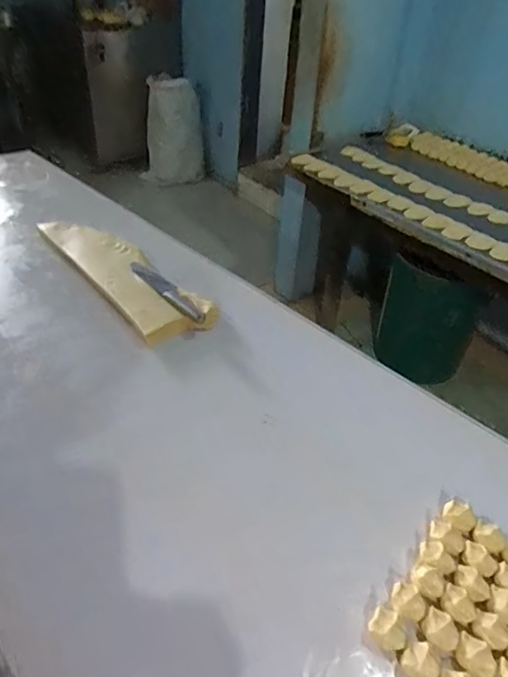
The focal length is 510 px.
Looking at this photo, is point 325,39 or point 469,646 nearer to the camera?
point 469,646

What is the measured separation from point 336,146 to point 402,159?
0.304 m

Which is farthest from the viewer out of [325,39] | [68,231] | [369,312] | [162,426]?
[369,312]

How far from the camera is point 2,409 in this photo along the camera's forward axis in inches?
34.96

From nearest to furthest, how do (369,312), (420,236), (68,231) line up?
(68,231), (420,236), (369,312)

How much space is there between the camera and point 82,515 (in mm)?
732

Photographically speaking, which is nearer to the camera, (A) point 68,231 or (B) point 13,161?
(A) point 68,231

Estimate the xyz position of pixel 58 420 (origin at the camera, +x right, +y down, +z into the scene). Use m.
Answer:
(-0.329, 0.139, 0.858)

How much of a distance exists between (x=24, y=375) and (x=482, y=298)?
174.0 cm

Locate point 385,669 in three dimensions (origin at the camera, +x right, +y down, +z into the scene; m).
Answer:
(0.151, 0.381, 0.585)

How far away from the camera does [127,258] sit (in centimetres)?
125.9

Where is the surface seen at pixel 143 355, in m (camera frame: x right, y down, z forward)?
(-0.221, 0.034, 1.019)

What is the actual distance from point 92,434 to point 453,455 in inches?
23.22

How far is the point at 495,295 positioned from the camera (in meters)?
2.010

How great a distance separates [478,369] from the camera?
2.186 m

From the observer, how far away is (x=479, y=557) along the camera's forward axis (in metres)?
0.702

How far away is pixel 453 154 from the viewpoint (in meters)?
2.140

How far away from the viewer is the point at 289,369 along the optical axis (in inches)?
41.39

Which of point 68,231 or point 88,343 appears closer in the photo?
point 88,343

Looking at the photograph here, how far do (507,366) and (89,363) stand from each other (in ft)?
5.895

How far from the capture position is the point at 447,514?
0.758 meters

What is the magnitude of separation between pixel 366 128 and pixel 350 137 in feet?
0.248

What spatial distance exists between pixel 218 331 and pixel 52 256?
0.543 metres
